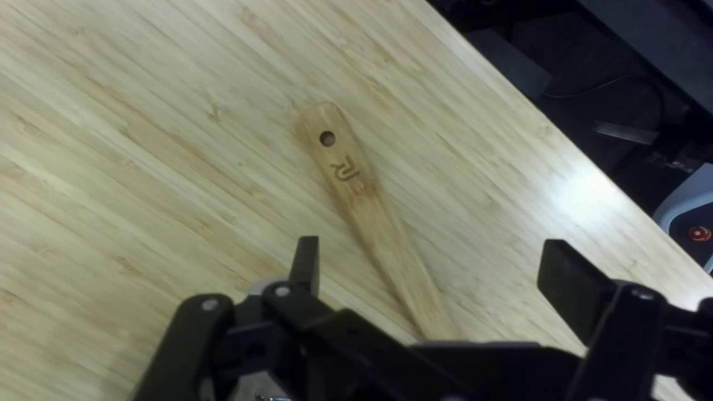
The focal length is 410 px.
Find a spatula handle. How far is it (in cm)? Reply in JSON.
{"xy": [384, 228], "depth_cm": 21.6}
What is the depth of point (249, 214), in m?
0.219
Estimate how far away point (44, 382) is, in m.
0.251
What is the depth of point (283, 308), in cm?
10.8
